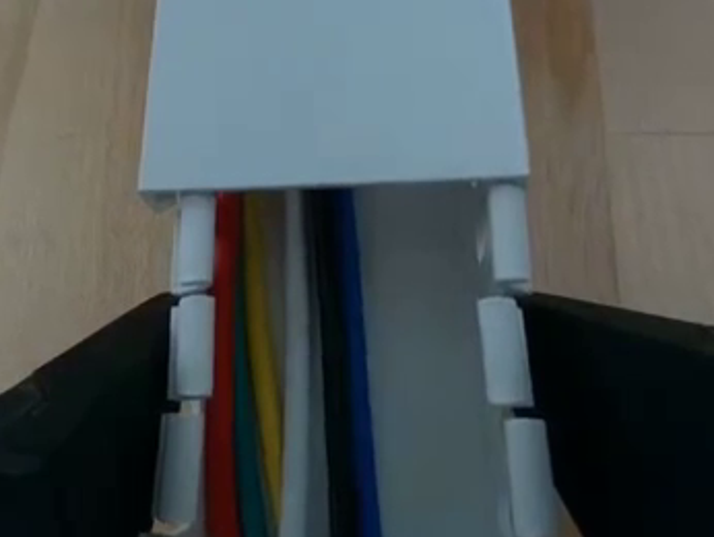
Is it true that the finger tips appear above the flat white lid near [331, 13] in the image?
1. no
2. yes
1. no
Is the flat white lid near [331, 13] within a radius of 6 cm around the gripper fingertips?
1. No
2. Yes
2. Yes
